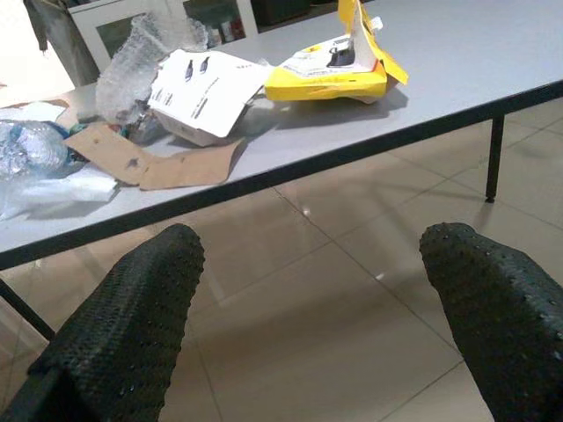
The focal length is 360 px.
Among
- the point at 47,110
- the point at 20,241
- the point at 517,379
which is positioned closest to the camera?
the point at 517,379

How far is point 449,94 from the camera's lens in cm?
32.8

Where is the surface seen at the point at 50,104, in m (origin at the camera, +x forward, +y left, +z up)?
(0.504, 0.331, 0.150)

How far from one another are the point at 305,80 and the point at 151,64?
0.174 meters

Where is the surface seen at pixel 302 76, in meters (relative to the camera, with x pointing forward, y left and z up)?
(0.346, -0.017, 0.130)

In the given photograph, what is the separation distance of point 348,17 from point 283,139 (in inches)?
8.62

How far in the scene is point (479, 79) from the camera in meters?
0.341

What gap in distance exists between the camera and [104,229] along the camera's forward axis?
289 mm

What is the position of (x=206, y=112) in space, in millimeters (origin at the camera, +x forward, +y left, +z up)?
(333, 73, 91)

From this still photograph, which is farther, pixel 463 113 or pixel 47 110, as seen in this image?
pixel 47 110

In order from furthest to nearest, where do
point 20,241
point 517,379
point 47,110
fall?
point 47,110 > point 20,241 > point 517,379

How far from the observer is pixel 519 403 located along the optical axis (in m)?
0.062

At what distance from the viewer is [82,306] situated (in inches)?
2.58

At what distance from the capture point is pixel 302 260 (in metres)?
1.169

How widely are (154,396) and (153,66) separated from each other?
0.384m

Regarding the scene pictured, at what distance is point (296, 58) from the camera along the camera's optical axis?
0.412 meters

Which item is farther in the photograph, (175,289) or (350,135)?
(350,135)

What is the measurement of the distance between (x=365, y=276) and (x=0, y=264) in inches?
36.06

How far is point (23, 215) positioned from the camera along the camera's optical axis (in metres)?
0.317

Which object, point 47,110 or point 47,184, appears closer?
point 47,184

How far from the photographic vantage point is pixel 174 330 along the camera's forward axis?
80 millimetres

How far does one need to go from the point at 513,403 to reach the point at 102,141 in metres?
0.361

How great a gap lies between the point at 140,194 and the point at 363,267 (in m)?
0.882
